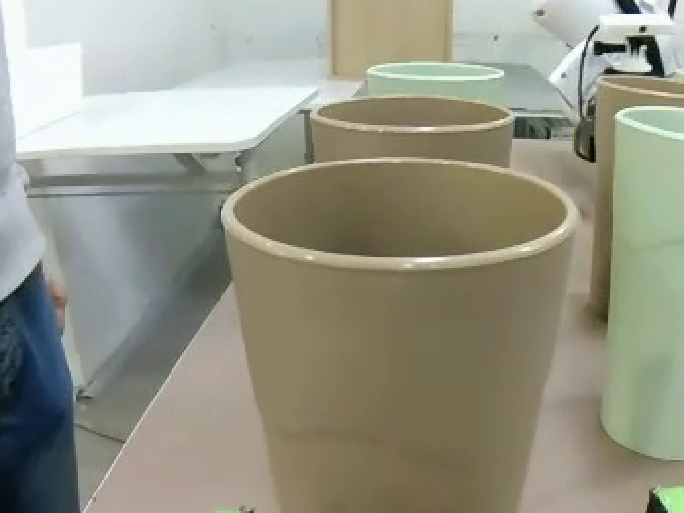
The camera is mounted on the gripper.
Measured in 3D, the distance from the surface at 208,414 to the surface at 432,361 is 0.250m.
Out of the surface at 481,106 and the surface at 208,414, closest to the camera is the surface at 481,106.
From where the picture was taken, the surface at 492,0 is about 3.294m away.
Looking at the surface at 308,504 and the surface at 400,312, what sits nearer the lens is the surface at 400,312.
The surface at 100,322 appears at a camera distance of 2.269m.
